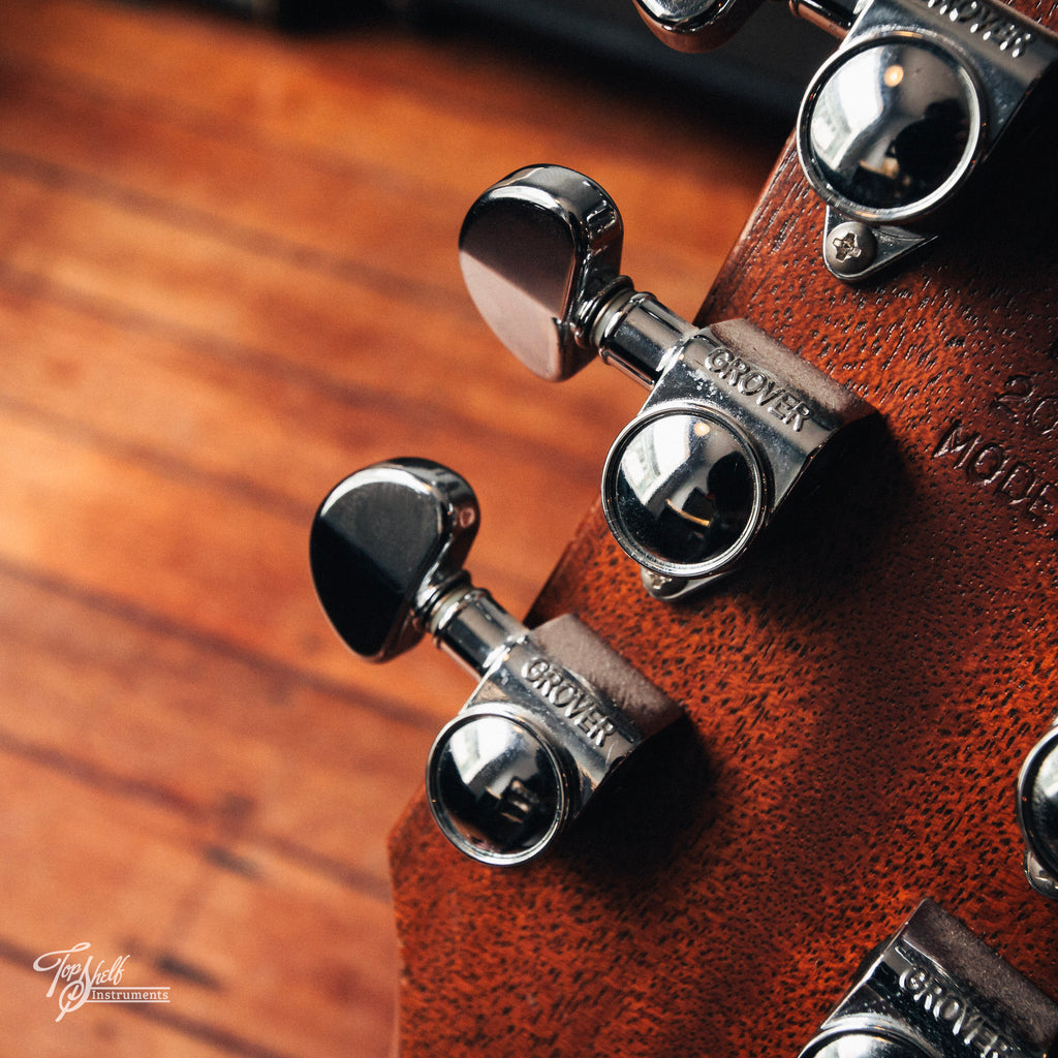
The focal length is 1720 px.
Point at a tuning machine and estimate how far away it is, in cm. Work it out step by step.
Position in the image: (688, 371)
Opposite edges: (491, 187), (767, 521)
Apparent span = √((767 - 491)² + (521 - 187)²) = 433 px
Real span ≈ 3.9 cm
Depth = focal length · real span / apparent span = 1720 · 3.9 / 433 = 15.5 cm
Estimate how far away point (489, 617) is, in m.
0.173
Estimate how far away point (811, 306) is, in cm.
16.1
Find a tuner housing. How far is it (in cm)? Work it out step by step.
Position in the image: (519, 668)
Opposite edges: (347, 478), (582, 808)
Apparent span = √((582 - 347)² + (808 - 478)²) = 405 px
Real span ≈ 3.9 cm
Depth = focal length · real span / apparent span = 1720 · 3.9 / 405 = 16.6 cm
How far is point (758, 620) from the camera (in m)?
0.165
